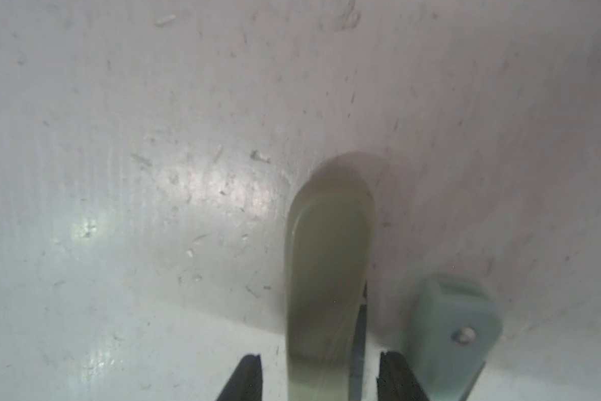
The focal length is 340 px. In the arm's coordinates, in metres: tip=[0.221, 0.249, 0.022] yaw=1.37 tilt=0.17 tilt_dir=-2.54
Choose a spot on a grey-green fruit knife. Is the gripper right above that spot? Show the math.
Grey-green fruit knife: at (327, 278)
Going straight down, the gripper lands at: (308, 365)
Offset right in the picture ≈ 0.003 m
Offset up in the picture ≈ 0.028 m
Picture right, in the arm's axes = (cos(yaw), sin(yaw)) = (cos(1.37), sin(1.37)) = (0.199, 0.980)
Picture up, in the arm's axes = (-sin(yaw), cos(yaw)) = (-0.980, 0.199)
Move = offset right × picture right + offset up × picture up = 0.003 × (0.199, 0.980) + 0.028 × (-0.980, 0.199) = (-0.027, 0.009) m
New position = tip + move = (0.221, 0.249) + (-0.027, 0.009) = (0.194, 0.258) m
Length of the move = √((-0.027)² + 0.009²) = 0.028 m
Lined up (within 0.02 m)? 0.028 ≥ 0.02, so no
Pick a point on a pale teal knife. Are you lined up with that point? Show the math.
Pale teal knife: at (454, 330)
Going straight down, the gripper lands at: (308, 365)
Offset right in the picture ≈ 0.037 m
Offset up in the picture ≈ 0.015 m
Picture right, in the arm's axes = (cos(yaw), sin(yaw)) = (cos(1.37), sin(1.37)) = (0.199, 0.980)
Picture up, in the arm's axes = (-sin(yaw), cos(yaw)) = (-0.980, 0.199)
Move = offset right × picture right + offset up × picture up = 0.037 × (0.199, 0.980) + 0.015 × (-0.980, 0.199) = (-0.007, 0.039) m
New position = tip + move = (0.221, 0.249) + (-0.007, 0.039) = (0.214, 0.288) m
Length of the move = √((-0.007)² + 0.039²) = 0.040 m
Lined up (within 0.02 m)? 0.040 ≥ 0.02, so no
